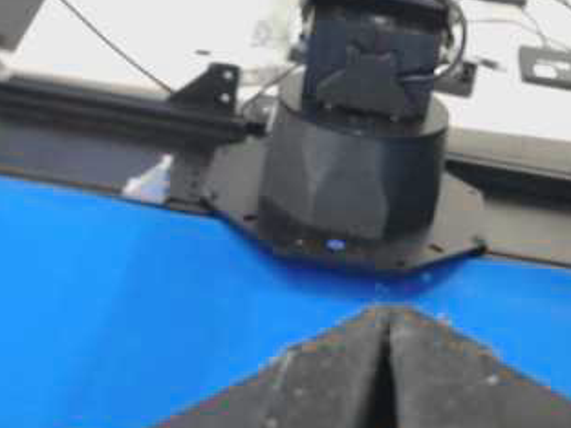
[request] Estimate depth: the spot at pixel x=266, y=26.
[reply] The depth is 116.9 cm.
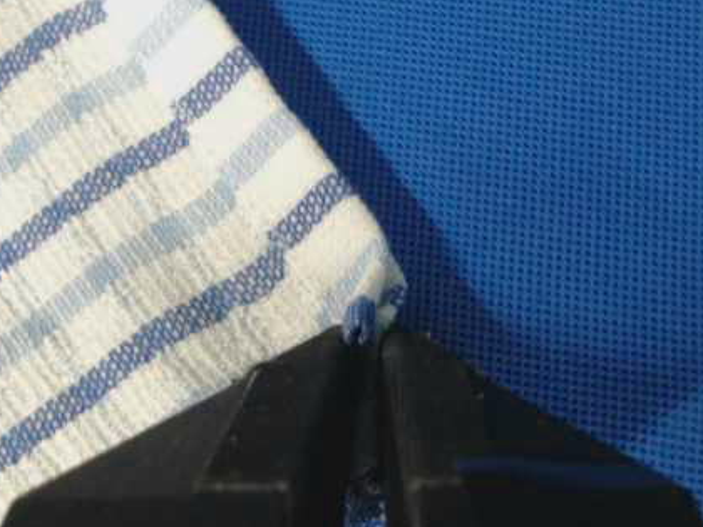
[request] Estimate depth: the spot at pixel x=620, y=204.
[reply] The depth is 17.1 cm.
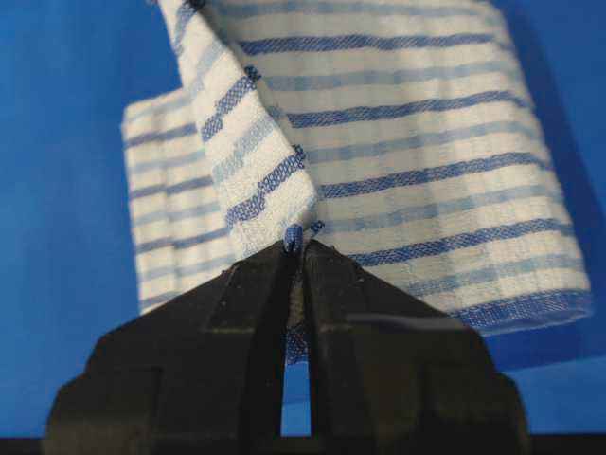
[request] Estimate depth: the spot at pixel x=448, y=153.
[reply] The depth is 24.9 cm.
